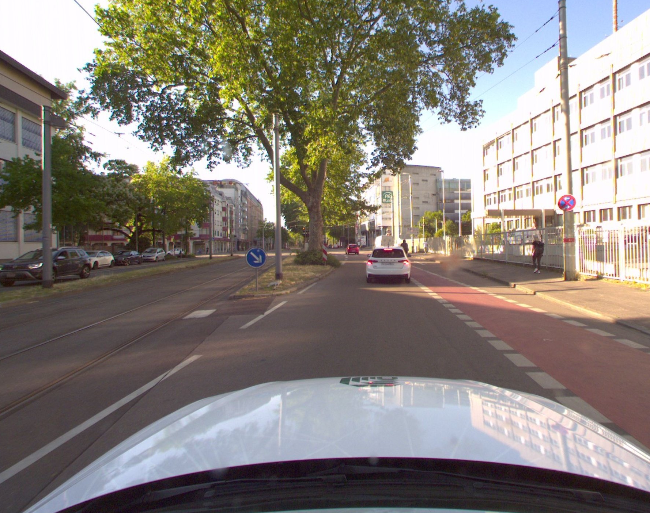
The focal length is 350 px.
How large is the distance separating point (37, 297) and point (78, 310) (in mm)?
3087

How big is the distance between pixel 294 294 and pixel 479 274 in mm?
10613

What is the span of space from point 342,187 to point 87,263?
881 inches

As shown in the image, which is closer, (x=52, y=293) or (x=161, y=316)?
(x=161, y=316)

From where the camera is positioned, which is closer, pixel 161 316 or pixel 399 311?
pixel 399 311

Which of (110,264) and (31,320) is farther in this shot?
(110,264)

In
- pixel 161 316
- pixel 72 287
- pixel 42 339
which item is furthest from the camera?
pixel 72 287

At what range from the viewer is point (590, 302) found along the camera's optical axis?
7.90 m

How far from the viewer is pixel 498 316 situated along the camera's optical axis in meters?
7.06

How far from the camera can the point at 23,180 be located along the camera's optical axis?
24230mm

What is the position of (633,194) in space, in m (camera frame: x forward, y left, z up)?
(32.77, -31.84, 6.24)

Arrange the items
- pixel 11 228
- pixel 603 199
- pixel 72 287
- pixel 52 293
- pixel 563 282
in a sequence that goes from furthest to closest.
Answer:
pixel 603 199 > pixel 11 228 > pixel 72 287 > pixel 52 293 > pixel 563 282

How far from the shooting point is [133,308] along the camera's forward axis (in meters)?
9.83

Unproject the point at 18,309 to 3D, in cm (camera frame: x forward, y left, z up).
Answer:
(1041, 796, -134)

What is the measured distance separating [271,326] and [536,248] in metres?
13.1

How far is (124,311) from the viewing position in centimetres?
934

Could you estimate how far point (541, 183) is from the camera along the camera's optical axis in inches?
1865

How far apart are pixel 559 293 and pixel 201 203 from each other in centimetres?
5396

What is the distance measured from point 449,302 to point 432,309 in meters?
1.17

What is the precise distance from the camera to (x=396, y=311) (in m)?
7.70

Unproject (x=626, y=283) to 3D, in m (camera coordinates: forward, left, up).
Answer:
(10.11, -9.44, -0.86)

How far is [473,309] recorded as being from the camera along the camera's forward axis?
311 inches

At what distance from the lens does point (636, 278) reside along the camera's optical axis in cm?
993
